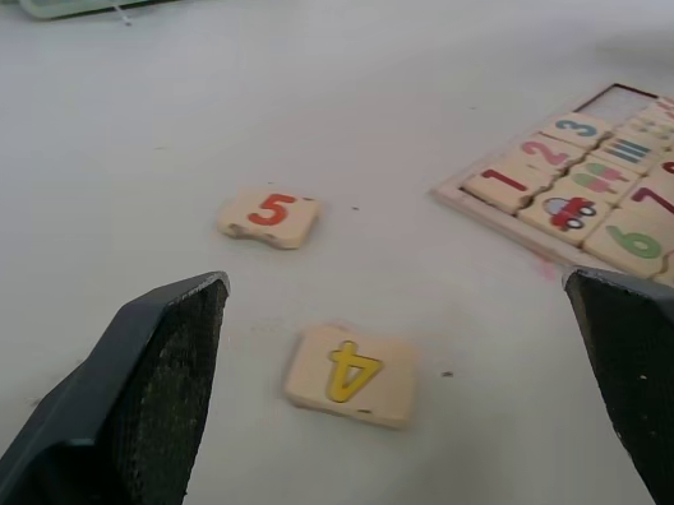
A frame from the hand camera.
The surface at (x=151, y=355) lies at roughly 0.068m from the camera.
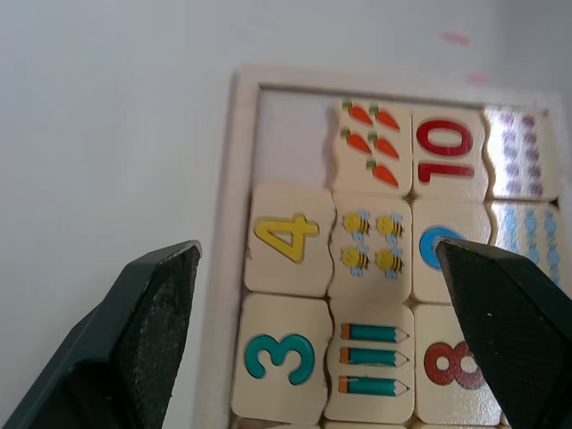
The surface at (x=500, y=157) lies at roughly 0.127m from the camera.
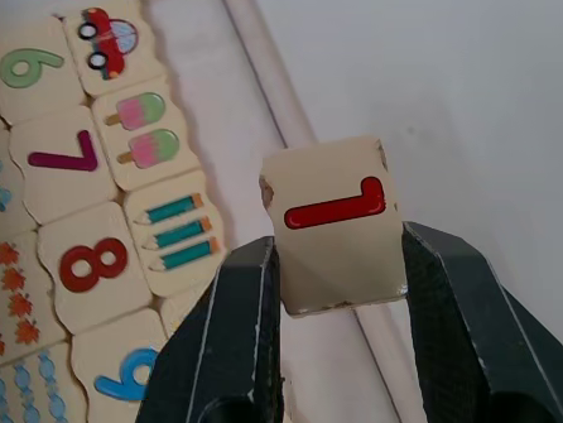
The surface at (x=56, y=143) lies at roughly 0.161m from the camera.
